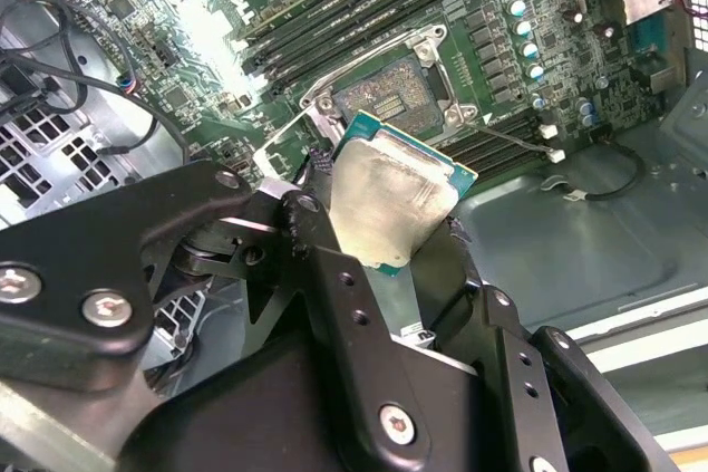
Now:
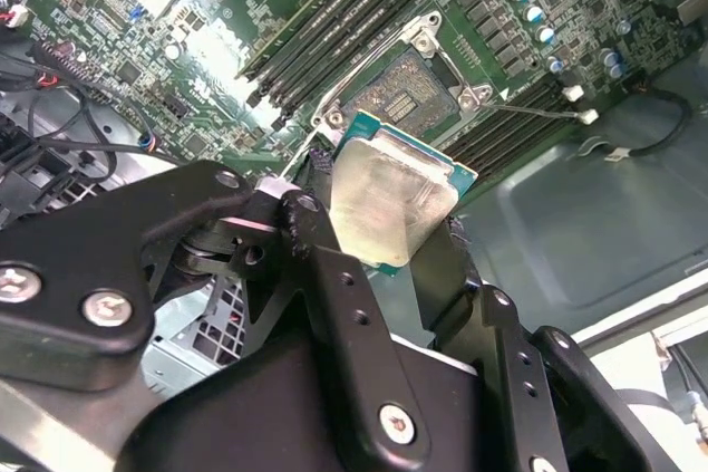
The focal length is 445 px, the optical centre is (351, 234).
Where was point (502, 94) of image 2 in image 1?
[485, 117]
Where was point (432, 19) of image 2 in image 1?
[437, 31]
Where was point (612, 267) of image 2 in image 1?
[556, 294]
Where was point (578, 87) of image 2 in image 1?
[553, 127]
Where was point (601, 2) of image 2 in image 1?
[588, 55]
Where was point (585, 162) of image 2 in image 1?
[546, 196]
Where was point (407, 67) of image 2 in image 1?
[404, 71]
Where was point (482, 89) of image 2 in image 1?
[468, 109]
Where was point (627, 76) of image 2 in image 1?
[595, 127]
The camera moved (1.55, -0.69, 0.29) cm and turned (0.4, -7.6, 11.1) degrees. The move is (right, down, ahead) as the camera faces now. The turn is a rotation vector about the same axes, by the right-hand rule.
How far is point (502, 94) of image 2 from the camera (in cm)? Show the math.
In image 1: (485, 117)
Lens distortion: small
Corrected for the turn = (485, 117) rotated by (-0.4, 7.6, -11.1) degrees = (525, 84)
Disparity in x = 525 - 502 = 23 px
Pixels from centre = 525 - 351 = 174 px
Depth = (focal length * move right - pixels from centre * move ahead) / disparity = (445 * 1.55 - 174 * 0.29) / 23 = (689.75 - 50.46) / 23 = 639.29 / 23 = 27.8 cm
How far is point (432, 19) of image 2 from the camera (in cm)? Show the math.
In image 1: (437, 31)
Lens distortion: small
Corrected for the turn = (437, 31) rotated by (-0.4, 7.6, -11.1) degrees = (457, 10)
Disparity in x = 457 - 432 = 25 px
Pixels from centre = 457 - 351 = 106 px
Depth = (focal length * move right - pixels from centre * move ahead) / disparity = (445 * 1.55 - 106 * 0.29) / 25 = (689.75 - 30.74) / 25 = 659.01 / 25 = 26.4 cm
